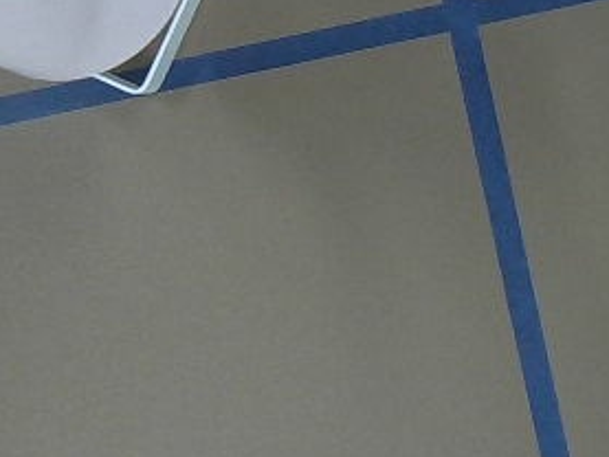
- How far off is the spot at pixel column 168, row 97 from whoever took this picture?
- I'd estimate 38.1 cm.
- Please tell me the depth of the spot at pixel column 546, row 332 as seen from the camera.
- Roughly 36.5 cm from the viewpoint.
- I'd like the distance from the camera to the spot at pixel column 328, row 295.
- Approximately 37.9 cm.
